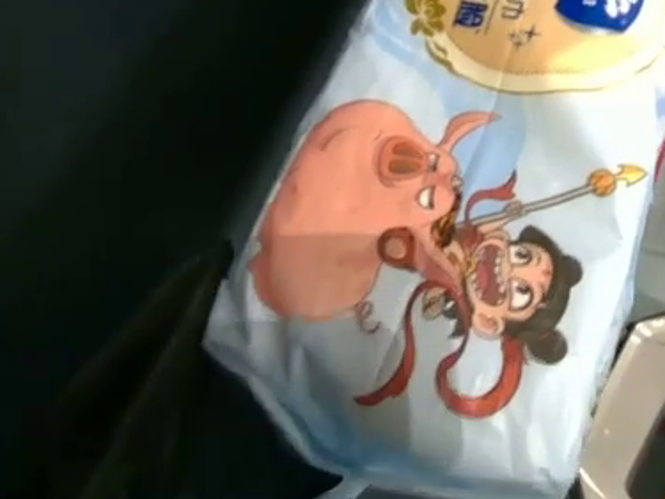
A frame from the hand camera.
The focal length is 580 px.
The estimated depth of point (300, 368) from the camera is 10.6 centimetres.
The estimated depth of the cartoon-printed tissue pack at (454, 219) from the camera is 11.0 centimetres.
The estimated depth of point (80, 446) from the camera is 7.9 centimetres.
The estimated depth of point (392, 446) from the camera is 9.6 centimetres.
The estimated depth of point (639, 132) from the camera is 11.0 centimetres.
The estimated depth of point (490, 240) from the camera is 10.7 centimetres.
